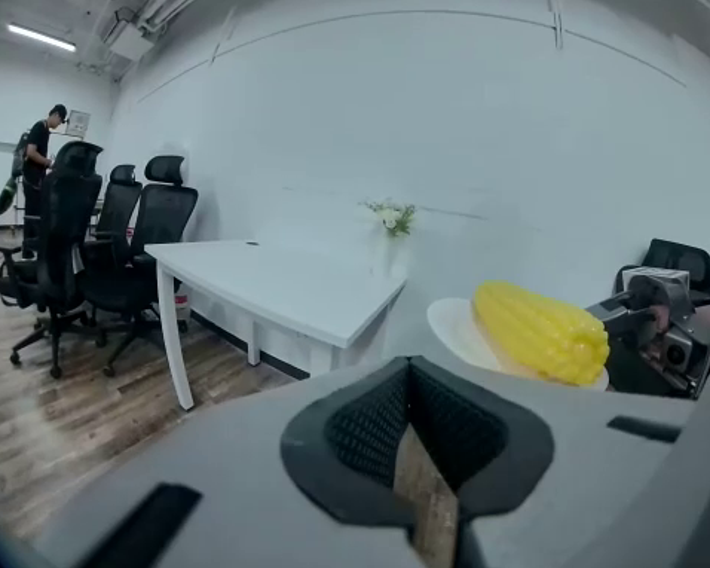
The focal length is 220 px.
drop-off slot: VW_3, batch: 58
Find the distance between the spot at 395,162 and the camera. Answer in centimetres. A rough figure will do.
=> 93 cm.
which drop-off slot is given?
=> VW_3
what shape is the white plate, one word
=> round
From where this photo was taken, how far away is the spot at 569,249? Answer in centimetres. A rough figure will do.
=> 70 cm.
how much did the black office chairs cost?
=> Can't tell the price of the chairs from a photo.
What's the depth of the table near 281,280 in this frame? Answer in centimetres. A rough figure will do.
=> 74 cm.
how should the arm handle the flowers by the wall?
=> gently, avoid crushing the petals
